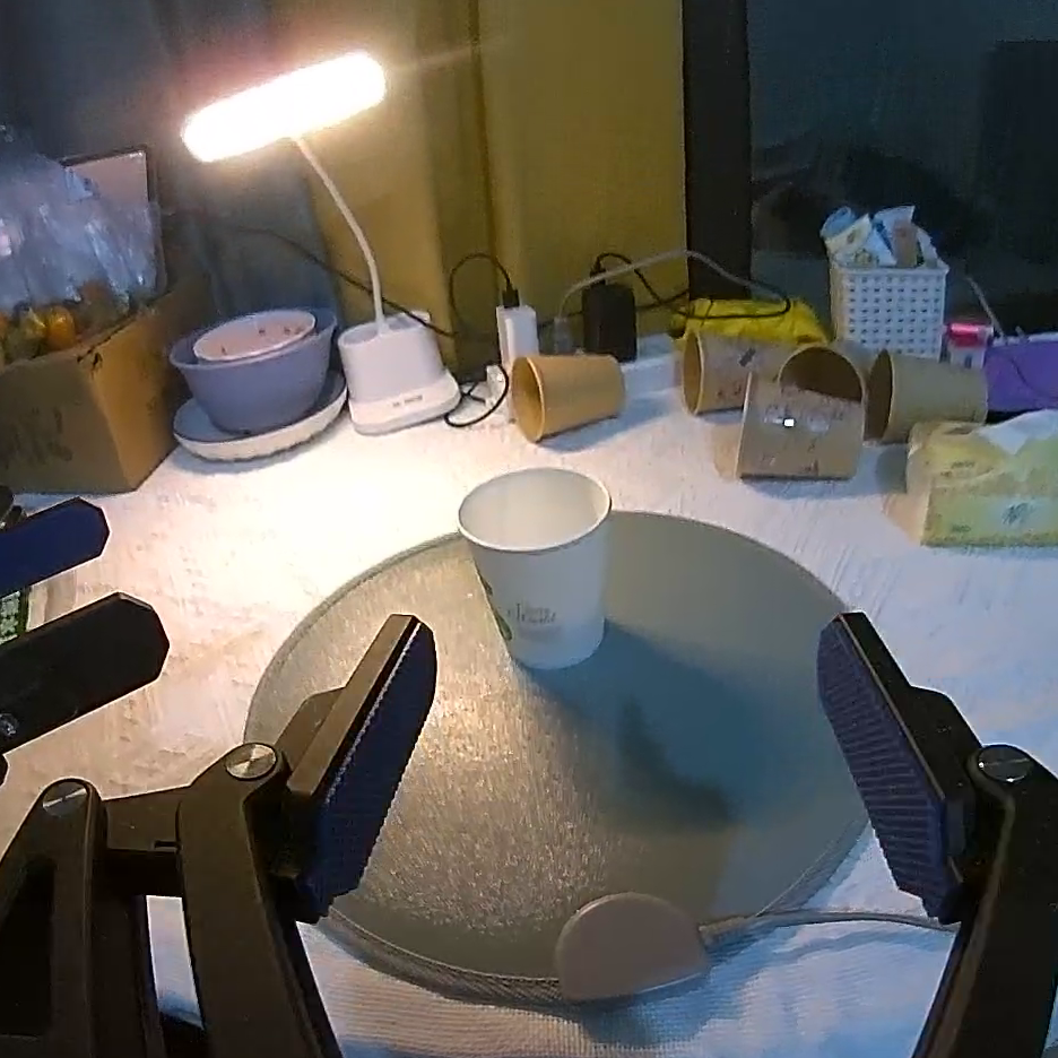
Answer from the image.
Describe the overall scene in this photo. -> A light-coloured table is set up against a curtain and a dark window, with a round mat in the middle and a cup standing on it. Behind it are a lit lamp, stacked bowls, several brown cups, chargers with cables, a tissue pack and a small white basket. Dark gripper jaws reach in from the bottom of the view.
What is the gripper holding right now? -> Nothing; its jaws are open and empty
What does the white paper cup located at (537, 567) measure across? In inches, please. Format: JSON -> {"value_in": 2.3}
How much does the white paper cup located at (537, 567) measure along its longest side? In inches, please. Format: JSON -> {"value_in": 3.9}
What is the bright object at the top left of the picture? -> A lit white desk lamp
